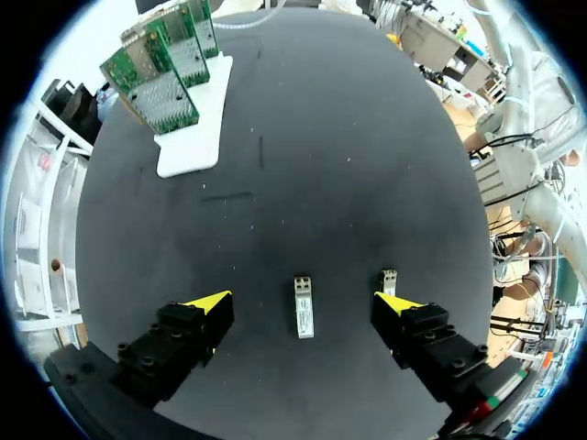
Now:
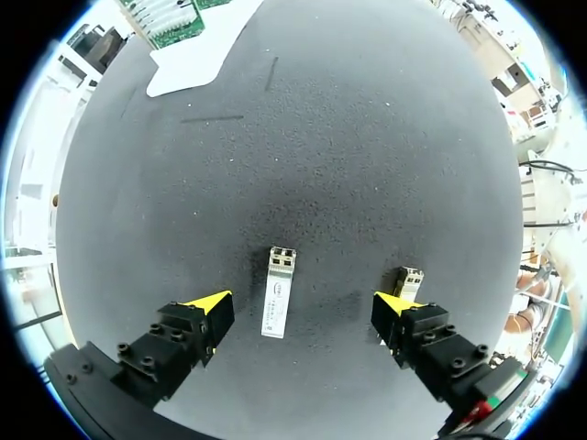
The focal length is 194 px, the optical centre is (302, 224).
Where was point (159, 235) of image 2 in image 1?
[207, 288]
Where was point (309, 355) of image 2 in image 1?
[336, 345]
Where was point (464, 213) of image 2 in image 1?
[421, 219]
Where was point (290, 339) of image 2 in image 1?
[320, 336]
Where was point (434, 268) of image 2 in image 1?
[406, 264]
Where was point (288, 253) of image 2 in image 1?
[305, 279]
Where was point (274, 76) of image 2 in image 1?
[263, 154]
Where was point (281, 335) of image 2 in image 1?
[312, 335]
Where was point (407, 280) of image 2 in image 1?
[385, 278]
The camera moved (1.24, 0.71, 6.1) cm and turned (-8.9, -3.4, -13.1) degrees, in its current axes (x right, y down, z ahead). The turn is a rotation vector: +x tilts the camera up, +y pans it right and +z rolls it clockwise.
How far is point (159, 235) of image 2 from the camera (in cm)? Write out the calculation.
Same point in image 1: (207, 288)
Lens distortion: too large to triangulate
Depth ≈ 10.6 cm
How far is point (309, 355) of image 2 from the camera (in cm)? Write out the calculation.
Same point in image 1: (336, 345)
Lens distortion: too large to triangulate
Depth ≈ 10.6 cm
